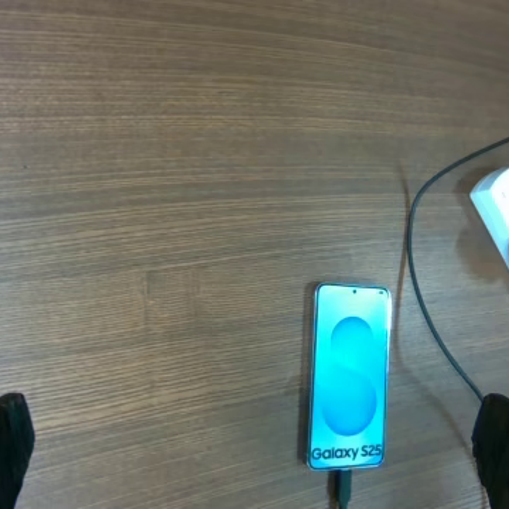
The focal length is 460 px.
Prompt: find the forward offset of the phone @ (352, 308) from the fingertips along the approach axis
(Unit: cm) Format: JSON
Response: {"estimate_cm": 24.4}

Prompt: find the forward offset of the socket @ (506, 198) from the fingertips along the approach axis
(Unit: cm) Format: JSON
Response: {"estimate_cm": 33.2}

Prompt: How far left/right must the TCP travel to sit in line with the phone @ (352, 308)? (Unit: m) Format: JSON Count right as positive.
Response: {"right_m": 0.077}

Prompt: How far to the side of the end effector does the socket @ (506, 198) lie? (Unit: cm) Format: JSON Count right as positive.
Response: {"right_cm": 23.0}

